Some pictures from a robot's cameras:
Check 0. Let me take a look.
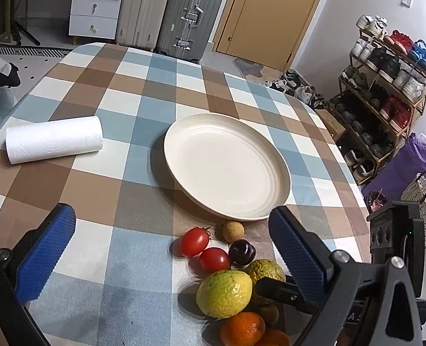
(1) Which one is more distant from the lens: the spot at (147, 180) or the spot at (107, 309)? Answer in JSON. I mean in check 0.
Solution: {"result": "spot at (147, 180)"}
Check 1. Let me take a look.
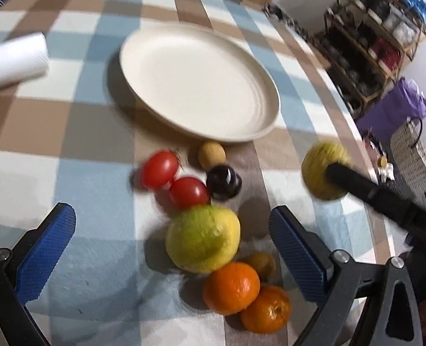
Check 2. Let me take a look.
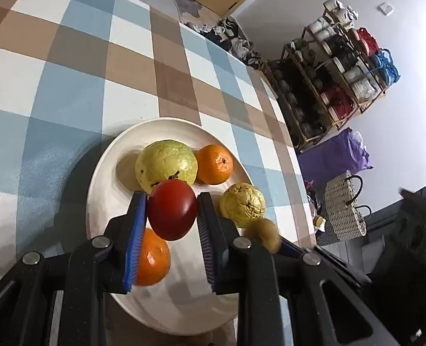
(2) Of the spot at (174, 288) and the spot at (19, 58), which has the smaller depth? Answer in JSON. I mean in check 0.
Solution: {"result": "spot at (174, 288)"}
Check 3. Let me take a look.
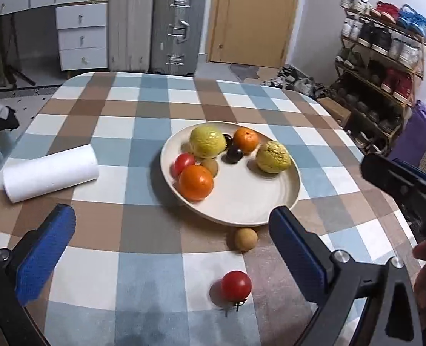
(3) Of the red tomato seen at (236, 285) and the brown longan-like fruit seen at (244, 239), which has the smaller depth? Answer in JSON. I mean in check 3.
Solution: {"result": "red tomato"}
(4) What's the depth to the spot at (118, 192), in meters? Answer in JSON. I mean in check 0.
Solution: {"result_m": 0.256}
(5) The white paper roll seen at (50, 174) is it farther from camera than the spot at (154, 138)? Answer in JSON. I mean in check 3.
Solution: {"result": false}
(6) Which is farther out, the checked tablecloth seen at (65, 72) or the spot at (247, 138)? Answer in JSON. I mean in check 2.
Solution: {"result": "spot at (247, 138)"}
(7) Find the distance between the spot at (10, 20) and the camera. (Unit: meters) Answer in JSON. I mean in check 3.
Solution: {"result_m": 1.032}
